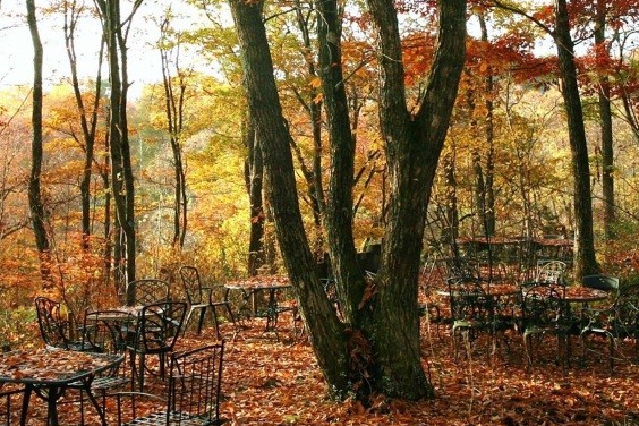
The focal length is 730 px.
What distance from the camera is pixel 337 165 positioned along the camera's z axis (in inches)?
252

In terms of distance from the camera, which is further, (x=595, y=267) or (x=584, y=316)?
(x=595, y=267)

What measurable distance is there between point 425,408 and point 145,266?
475 inches

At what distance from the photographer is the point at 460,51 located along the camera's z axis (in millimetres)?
5779

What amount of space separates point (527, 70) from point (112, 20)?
23.0 feet

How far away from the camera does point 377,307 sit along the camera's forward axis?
5.87 metres

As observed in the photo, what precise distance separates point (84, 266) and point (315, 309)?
8.64 metres

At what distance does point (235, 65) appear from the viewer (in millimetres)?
14100

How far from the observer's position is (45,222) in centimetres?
1204

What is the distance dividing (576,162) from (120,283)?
321 inches

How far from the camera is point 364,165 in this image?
1445cm

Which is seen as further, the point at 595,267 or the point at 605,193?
the point at 605,193

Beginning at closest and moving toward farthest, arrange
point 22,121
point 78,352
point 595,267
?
1. point 78,352
2. point 595,267
3. point 22,121

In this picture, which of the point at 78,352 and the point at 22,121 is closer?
the point at 78,352

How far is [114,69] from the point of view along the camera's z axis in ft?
42.5

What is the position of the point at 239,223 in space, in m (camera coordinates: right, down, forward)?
(-1.92, 0.26, 17.53)

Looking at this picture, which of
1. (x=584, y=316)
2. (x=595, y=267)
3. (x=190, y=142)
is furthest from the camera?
(x=190, y=142)

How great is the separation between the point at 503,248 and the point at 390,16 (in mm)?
11521

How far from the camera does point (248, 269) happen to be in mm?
15009

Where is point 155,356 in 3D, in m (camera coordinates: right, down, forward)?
(-1.96, 1.71, 8.77)

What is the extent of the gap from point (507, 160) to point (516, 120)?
848mm

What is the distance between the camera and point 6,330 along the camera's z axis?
513 inches

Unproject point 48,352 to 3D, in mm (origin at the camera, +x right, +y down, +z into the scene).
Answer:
(-2038, 1050, 5494)
